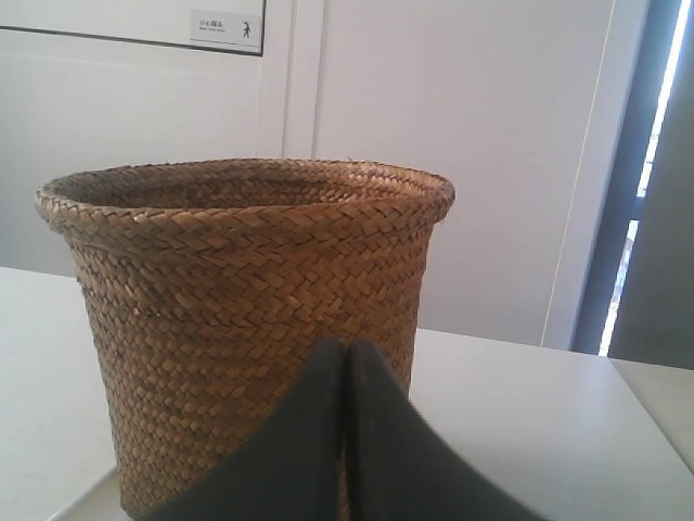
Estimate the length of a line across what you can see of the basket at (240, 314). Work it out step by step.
Actual size ≈ 19.8 cm
Opposite edges: (97, 349), (426, 255)
Size in the image = √((426 - 97)² + (349 - 255)²) = 342 px
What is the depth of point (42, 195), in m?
0.281
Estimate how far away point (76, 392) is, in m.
0.522
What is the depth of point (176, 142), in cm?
105.4
